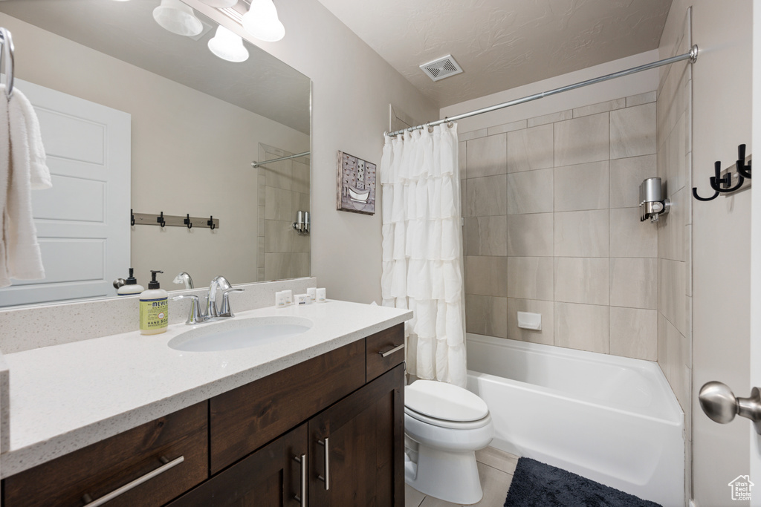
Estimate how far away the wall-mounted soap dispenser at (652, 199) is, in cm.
173.1
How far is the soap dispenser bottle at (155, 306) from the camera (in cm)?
93.1
